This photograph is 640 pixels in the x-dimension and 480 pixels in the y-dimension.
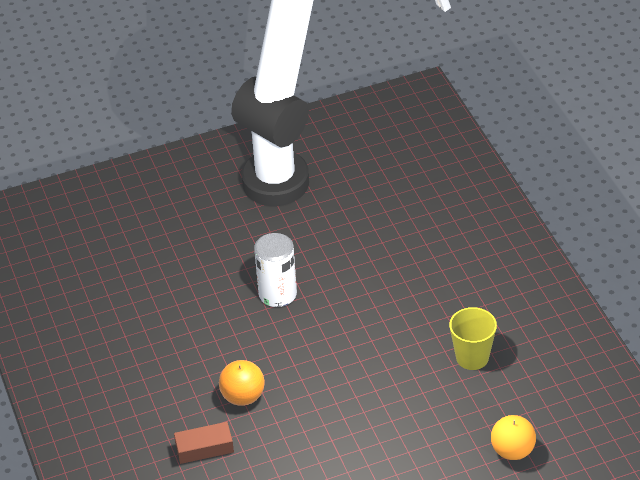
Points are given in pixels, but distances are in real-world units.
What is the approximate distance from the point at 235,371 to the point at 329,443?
19.2cm

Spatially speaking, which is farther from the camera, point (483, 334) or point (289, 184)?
point (289, 184)

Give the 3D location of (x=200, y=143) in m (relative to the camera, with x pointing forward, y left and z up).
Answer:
(3.612, 0.224, 0.181)

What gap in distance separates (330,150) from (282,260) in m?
0.42

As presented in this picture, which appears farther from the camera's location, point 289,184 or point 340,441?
point 289,184

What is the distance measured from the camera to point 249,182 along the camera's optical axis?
11.420ft

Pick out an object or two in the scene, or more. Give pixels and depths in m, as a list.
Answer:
- block (203,442): 3.070 m
- cup (472,337): 3.214 m

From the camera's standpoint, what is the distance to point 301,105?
337.3 cm

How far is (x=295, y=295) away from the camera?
10.876ft

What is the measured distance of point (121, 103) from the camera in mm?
4809

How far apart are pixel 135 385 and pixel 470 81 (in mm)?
1862

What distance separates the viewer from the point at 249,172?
11.481ft

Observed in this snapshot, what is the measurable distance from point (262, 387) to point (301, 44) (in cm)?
60.6

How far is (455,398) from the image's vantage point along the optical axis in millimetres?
3150

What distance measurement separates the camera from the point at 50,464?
3090 millimetres

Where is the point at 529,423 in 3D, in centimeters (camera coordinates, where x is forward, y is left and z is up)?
(303.6, -33.0, -28.9)

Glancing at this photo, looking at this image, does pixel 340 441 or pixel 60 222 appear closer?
pixel 340 441

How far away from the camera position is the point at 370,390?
317.0 centimetres
